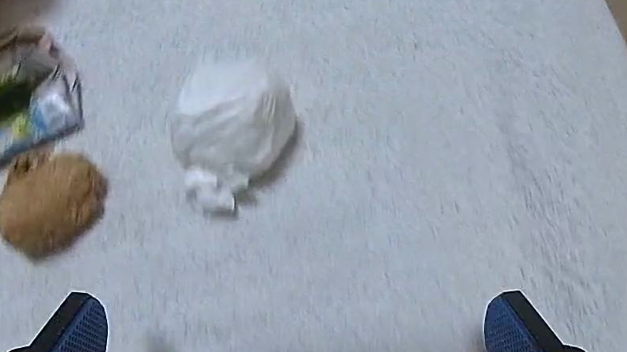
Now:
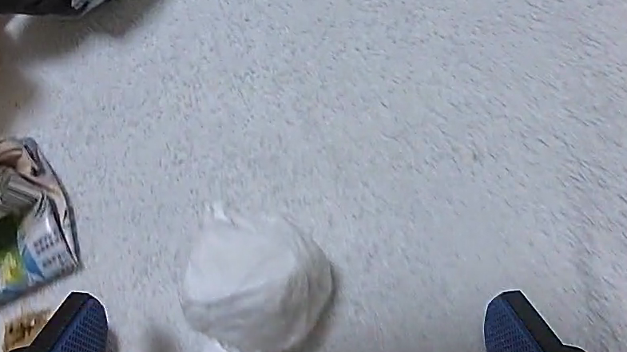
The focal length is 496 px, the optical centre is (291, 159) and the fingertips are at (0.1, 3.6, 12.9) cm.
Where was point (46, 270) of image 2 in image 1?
[52, 128]
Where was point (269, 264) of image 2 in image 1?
[246, 85]
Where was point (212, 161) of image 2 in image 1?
[204, 44]
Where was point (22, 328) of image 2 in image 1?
[25, 166]
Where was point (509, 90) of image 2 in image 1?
[446, 1]
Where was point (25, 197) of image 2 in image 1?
[43, 67]
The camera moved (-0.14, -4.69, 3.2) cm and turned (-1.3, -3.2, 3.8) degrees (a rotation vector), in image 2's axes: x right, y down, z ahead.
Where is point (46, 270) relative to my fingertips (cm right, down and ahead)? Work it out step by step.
In image 1: (52, 128)
Lens distortion: too large to triangulate
Depth: about 14.7 cm
Right of the camera: about -8.1 cm
Down from the camera: about 3.7 cm
From the fingertips = (right, down, depth) - fingertips = (-8.1, 3.7, 14.7) - (0.1, 3.6, 12.9) = (-8.2, 0.1, 1.8) cm
Is that point where the fingertips would close? no
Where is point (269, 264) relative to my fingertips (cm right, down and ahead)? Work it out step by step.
In image 1: (246, 85)
Lens distortion: small
With the camera's turn undone = (246, 85) rotated by (1.3, 3.2, -3.8) degrees = (269, 76)
Shift in y = 76 - 264 = -188 px
Pixels from centre = 76 - 159 = -83 px
Depth = (focal length * move down - pixels from centre * move ahead) / shift = (496 * (-4.69) - (-83) * 3.2) / (-188) = (-2326.24 - (-265.6)) / (-188) = -2060.64 / (-188) = 11.0 cm
Right of the camera = (x - centre x) * depth / focal length = (269 - 291) * 11.0 / 496 = -0.5 cm
Down from the camera = (y - centre y) * depth / focal length = (264 - 159) * 11.0 / 496 = 2.3 cm
From the fingertips = (right, down, depth) - fingertips = (-0.5, 2.3, 11.0) - (0.1, 3.6, 12.9) = (-0.6, -1.3, -1.9) cm
Is that point where the fingertips would close? maybe
